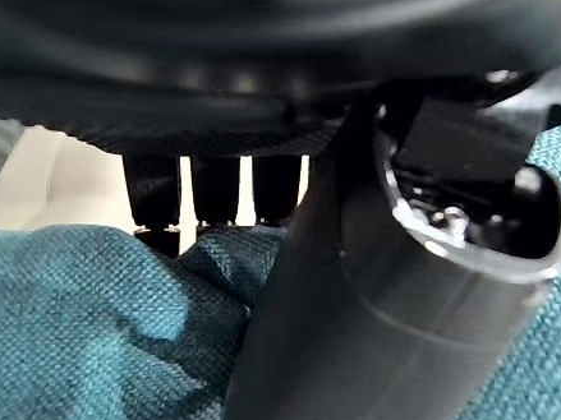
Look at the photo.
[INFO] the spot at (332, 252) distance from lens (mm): 72
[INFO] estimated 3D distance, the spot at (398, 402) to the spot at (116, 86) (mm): 76
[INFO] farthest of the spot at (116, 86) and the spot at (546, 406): spot at (546, 406)
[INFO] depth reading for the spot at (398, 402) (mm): 77
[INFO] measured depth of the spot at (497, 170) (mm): 70
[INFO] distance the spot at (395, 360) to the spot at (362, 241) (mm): 24
